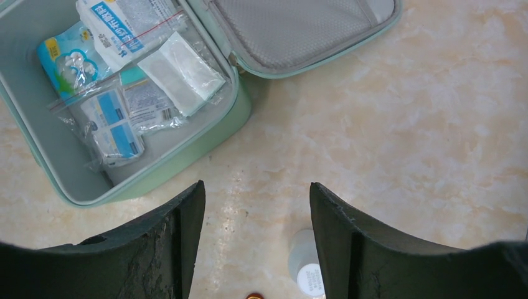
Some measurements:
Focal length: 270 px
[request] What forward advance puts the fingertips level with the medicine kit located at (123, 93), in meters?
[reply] 0.204 m.
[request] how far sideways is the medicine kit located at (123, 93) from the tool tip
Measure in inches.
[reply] 7.1 in to the left.
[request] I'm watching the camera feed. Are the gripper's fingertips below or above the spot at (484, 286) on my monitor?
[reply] Above.
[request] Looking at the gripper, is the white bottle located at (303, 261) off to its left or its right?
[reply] Right.
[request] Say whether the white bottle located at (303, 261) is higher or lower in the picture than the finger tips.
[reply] Lower.
